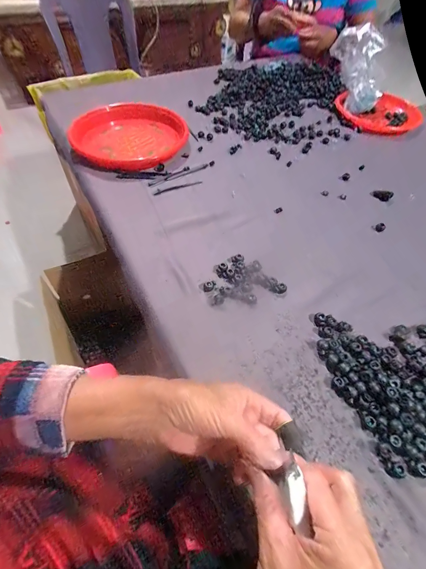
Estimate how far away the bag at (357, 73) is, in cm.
82.8
